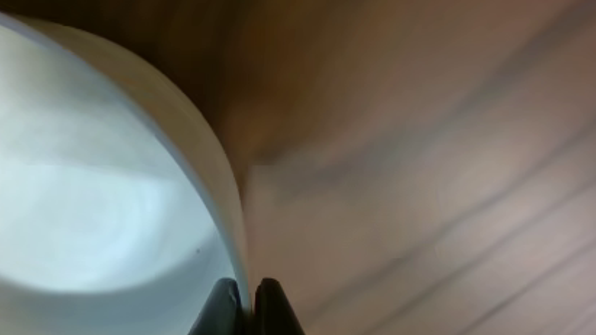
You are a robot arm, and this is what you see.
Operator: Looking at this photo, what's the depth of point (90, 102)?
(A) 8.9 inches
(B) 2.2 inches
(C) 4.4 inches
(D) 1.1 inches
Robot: C
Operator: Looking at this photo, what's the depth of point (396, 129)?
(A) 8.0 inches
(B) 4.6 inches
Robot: B
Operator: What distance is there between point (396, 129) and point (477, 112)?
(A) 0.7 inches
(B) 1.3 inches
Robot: A
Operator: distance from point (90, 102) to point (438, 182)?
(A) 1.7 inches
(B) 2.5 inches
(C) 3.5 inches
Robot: C
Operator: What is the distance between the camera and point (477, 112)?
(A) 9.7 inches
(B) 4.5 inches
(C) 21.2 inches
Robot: B
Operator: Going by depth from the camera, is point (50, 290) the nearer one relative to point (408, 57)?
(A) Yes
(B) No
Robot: B
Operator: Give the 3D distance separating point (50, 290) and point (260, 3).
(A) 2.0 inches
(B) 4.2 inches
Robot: B
